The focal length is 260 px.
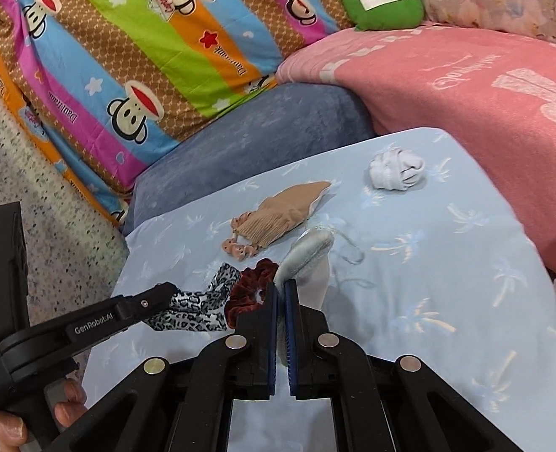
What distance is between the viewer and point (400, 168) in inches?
11.00

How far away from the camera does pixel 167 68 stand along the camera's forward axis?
2.299 feet

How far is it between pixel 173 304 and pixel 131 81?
841 mm

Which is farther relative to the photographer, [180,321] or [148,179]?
[148,179]

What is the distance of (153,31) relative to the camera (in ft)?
1.962

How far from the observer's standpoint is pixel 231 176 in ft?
2.025

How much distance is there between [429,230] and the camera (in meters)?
0.246

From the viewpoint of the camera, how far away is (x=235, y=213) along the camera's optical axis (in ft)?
1.378

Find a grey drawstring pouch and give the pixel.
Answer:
(305,256)

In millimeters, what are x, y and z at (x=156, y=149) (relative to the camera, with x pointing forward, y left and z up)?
(845, 442, 278)

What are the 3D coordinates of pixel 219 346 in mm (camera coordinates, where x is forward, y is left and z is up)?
(76, 19, -39)

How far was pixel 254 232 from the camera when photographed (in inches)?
12.70

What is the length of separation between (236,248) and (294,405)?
0.210 metres

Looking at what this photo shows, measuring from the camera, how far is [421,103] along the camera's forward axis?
40.6cm

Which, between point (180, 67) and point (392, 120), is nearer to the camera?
point (392, 120)

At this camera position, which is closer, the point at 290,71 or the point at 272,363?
the point at 272,363

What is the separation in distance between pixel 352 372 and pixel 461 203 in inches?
10.69

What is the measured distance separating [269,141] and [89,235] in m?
0.679
